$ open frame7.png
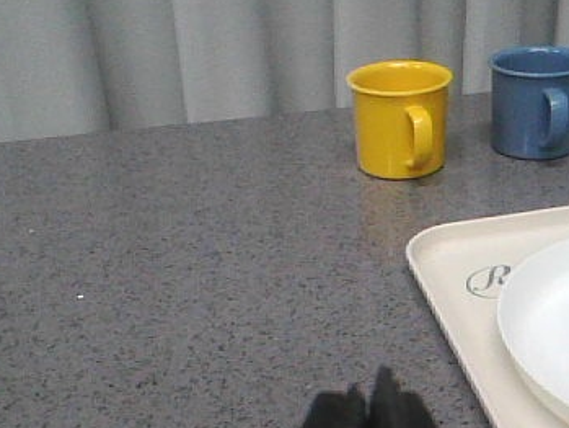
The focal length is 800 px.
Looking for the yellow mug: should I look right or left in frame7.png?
Right
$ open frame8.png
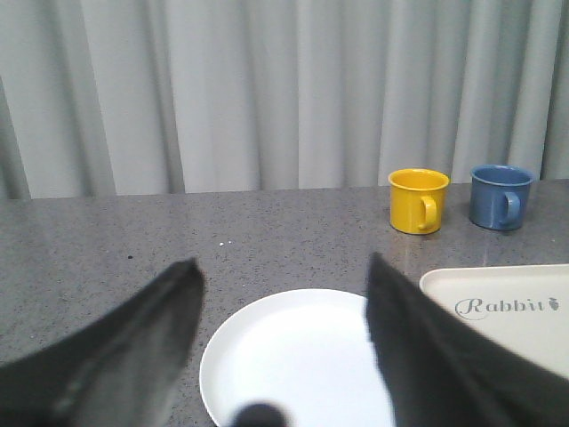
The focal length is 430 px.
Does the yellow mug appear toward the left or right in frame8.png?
Right
